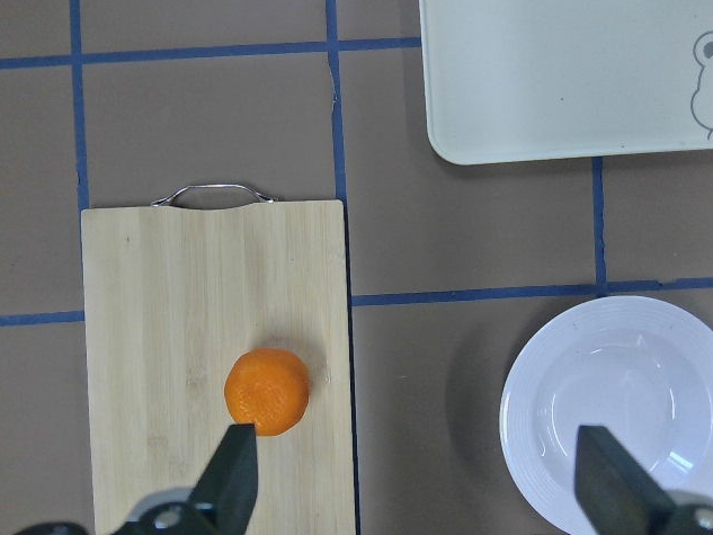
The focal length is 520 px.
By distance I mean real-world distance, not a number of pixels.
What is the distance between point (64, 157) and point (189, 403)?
260 millimetres

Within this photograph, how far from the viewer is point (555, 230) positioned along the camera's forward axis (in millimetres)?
488

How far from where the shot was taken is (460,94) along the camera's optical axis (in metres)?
0.482

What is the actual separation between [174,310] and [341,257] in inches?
6.42

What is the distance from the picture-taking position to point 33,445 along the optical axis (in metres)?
0.499

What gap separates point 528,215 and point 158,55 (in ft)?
1.238

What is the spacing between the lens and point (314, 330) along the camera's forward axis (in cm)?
48.4

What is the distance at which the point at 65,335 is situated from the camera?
495mm

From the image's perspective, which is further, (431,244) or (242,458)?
(431,244)

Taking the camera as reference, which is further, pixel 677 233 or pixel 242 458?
pixel 677 233

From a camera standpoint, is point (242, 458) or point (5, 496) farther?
point (5, 496)

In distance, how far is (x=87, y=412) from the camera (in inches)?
19.55

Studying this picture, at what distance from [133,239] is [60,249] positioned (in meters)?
0.075

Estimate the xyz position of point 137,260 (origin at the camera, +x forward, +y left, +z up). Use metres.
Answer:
(0.484, 0.202, 0.006)

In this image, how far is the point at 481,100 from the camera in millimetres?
482

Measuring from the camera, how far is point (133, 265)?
1.588 feet

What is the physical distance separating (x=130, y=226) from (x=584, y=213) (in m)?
0.423

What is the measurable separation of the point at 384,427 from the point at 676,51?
44.6 cm

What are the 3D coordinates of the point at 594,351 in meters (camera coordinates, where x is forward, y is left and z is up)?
(0.476, -0.218, -0.078)

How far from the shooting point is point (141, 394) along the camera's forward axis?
0.488 meters

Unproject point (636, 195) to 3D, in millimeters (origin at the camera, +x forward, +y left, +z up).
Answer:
(486, -263, 68)
